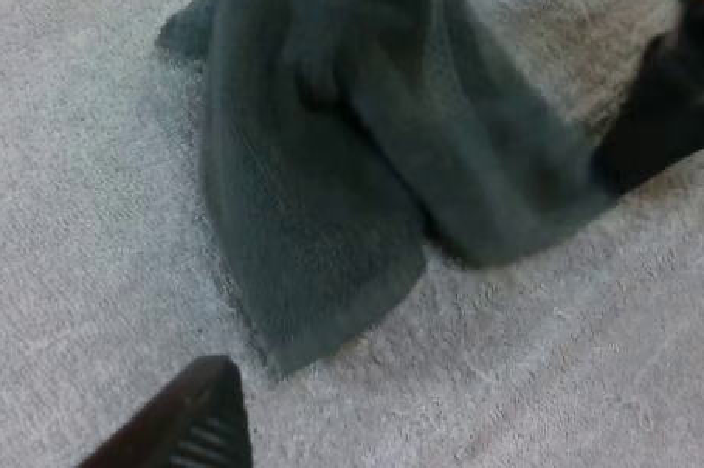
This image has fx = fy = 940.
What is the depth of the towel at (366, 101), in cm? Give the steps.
True size ≈ 15.3 cm
Endpoints: (201, 183), (493, 39)
Apparent size = √((493 − 201)² + (183 − 39)²) = 326 px
Depth = focal length × true size / apparent size = 940 × 15.3 / 326 = 44.1 cm
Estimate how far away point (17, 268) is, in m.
0.38
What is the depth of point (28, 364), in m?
0.36
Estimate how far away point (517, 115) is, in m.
0.44
